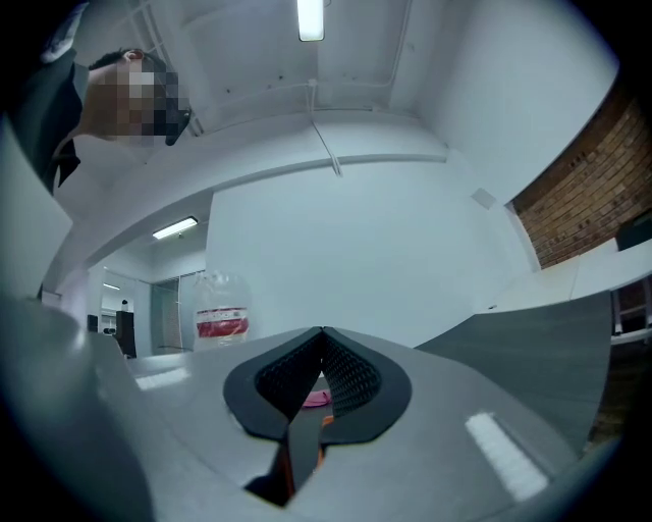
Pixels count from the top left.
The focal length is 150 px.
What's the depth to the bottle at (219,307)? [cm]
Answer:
about 45.9cm
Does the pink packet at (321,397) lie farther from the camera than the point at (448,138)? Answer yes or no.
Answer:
no
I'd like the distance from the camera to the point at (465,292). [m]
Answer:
about 0.733m
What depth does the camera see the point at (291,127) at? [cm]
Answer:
about 120.1cm
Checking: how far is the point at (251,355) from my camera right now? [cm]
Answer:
about 6.6cm
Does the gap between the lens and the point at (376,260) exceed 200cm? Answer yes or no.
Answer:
no
